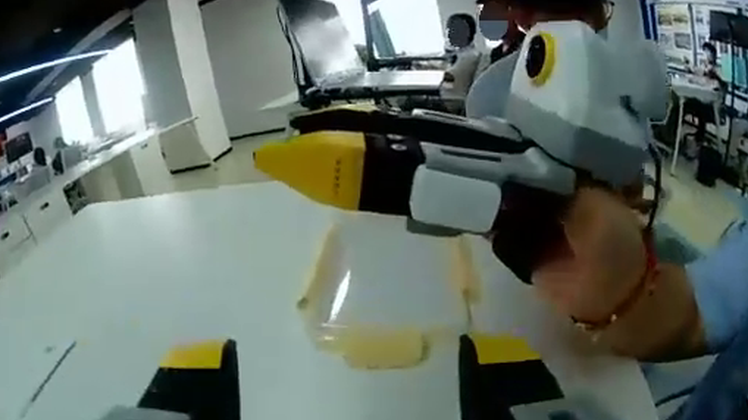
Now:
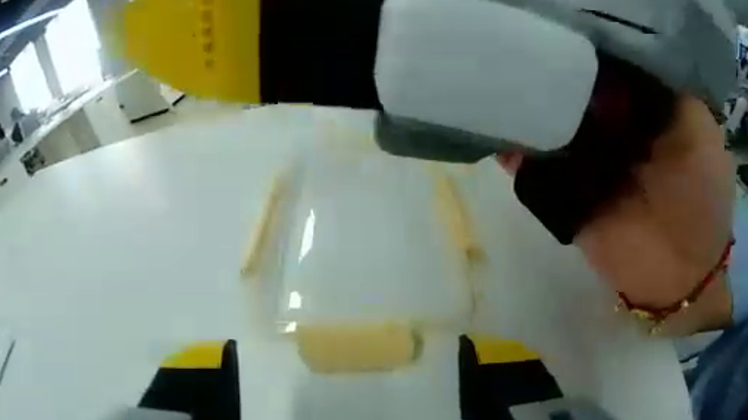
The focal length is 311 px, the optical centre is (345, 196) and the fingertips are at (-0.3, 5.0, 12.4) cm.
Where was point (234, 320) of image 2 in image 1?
[280, 334]
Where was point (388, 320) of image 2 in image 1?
[405, 333]
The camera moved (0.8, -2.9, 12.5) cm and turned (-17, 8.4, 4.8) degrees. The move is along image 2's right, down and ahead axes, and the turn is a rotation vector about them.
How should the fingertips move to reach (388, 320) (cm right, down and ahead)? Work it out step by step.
Match in image 1: (405, 333)
Lens distortion: too large to triangulate
Estimated depth ≈ 15.8 cm
Right of the camera ≈ 2.4 cm
Down from the camera ≈ 6.8 cm
Offset = (right, down, depth) − fingertips = (2.4, 6.8, 15.8) − (-0.3, 5.0, 12.4) = (2.7, 1.8, 3.4) cm
Between the fingers? no
